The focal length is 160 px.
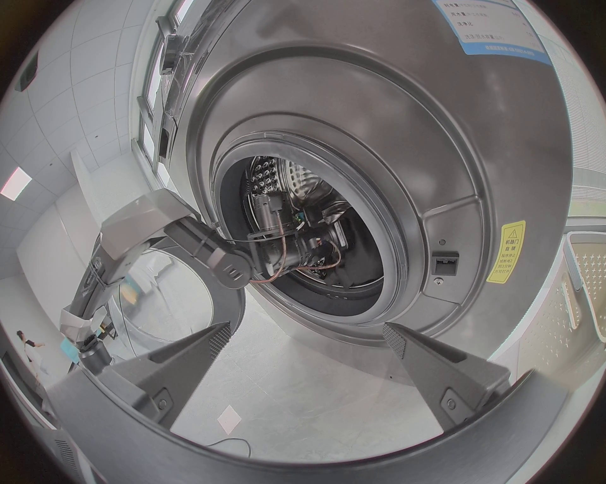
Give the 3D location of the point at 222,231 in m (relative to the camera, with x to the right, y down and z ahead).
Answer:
(-0.170, -0.023, 0.324)

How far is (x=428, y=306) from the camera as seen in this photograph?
0.451 feet

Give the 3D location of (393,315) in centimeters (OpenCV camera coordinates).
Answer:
(11.1, 9.1, 17.8)

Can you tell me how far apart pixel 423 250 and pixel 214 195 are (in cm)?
29.3

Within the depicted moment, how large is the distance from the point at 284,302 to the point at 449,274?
1.108ft

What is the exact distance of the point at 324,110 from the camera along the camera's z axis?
0.092 meters

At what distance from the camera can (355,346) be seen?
0.297 meters

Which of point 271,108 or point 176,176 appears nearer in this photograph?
point 271,108

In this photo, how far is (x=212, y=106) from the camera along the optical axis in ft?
0.439

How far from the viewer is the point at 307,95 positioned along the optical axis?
90mm

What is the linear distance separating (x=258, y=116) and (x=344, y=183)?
98mm

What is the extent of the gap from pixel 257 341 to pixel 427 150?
2.736 feet

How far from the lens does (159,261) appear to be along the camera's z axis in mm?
293

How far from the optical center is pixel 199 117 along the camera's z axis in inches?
5.99

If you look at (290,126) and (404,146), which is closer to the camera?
(404,146)

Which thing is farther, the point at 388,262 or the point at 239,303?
the point at 239,303

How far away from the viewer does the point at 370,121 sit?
0.082 metres

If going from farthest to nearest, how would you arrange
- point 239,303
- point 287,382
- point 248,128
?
point 287,382 → point 239,303 → point 248,128

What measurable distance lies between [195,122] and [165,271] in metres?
0.317

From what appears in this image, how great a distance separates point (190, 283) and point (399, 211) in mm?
416

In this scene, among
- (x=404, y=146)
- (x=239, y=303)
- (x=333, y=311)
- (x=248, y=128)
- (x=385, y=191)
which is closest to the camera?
(x=404, y=146)

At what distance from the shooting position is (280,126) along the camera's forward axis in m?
0.118

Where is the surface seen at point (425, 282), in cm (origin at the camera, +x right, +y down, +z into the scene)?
(11.1, 3.8, 12.7)
